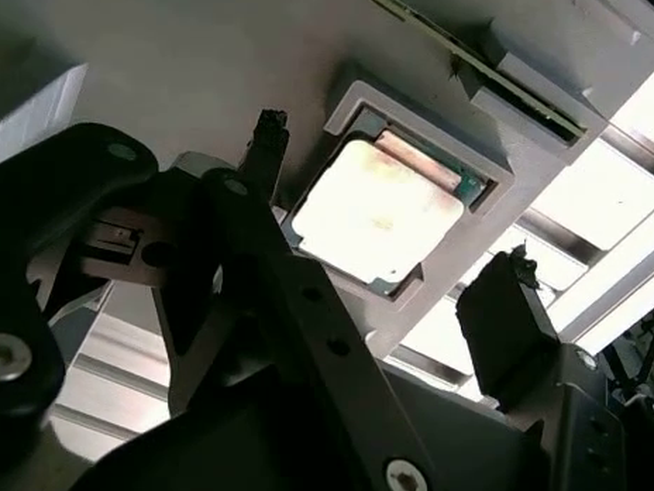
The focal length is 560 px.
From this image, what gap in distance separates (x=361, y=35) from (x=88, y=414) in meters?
0.219

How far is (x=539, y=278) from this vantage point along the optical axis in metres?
0.212

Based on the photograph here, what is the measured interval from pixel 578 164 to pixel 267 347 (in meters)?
0.141

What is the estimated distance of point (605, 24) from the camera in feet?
0.492

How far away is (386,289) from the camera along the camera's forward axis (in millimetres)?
194

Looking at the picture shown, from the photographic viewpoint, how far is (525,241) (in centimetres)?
20.1

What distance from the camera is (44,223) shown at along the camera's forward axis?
3.17 inches

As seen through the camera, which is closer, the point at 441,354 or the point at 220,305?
the point at 220,305

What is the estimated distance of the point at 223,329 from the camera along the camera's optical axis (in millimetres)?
97

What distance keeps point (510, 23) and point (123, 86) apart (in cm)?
11.3

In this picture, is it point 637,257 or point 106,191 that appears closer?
point 106,191

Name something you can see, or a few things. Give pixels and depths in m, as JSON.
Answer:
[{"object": "cpu", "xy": [377, 210], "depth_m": 0.172}]

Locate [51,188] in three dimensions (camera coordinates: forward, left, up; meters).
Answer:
(0.087, 0.042, 0.009)

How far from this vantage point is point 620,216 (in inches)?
7.64

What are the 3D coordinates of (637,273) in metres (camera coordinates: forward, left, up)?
(0.208, -0.119, -0.011)

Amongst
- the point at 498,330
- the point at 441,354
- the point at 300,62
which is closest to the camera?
the point at 498,330

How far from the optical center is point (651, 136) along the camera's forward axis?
0.578 feet

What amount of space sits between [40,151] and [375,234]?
0.344ft
